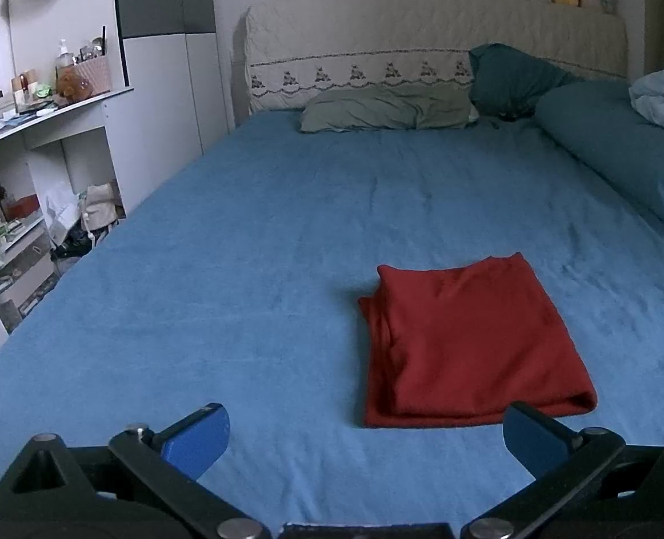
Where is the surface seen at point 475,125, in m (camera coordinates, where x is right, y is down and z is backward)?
(0.526, -0.551, -1.471)

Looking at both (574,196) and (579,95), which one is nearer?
(574,196)

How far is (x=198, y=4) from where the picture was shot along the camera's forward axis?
162.1 centimetres

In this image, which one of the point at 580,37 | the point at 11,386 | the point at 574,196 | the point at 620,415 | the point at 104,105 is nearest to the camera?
the point at 620,415

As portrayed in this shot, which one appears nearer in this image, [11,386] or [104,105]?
[11,386]

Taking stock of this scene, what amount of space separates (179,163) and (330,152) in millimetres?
656

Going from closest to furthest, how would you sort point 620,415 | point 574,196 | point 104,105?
point 620,415 < point 574,196 < point 104,105

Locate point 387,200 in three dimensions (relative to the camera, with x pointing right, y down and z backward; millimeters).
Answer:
(113, -146, -873)

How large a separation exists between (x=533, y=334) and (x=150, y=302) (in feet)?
1.758

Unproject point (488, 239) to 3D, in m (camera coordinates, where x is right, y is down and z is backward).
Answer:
(0.268, -0.055, -0.695)

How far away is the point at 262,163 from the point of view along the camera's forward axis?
1210 millimetres

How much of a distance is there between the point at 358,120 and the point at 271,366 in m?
1.247

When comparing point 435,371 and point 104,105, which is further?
point 104,105

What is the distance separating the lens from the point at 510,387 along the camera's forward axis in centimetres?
38.8

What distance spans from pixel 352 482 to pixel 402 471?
0.147 ft

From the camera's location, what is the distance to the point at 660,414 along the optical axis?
0.332 metres

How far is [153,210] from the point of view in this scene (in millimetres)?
937

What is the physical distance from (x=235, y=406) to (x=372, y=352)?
16.2 centimetres

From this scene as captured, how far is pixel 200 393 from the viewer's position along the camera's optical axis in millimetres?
438

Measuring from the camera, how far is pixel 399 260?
0.654m

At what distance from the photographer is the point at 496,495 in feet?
0.972

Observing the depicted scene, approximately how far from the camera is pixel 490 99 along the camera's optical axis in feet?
5.287

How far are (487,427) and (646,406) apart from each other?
0.191 metres
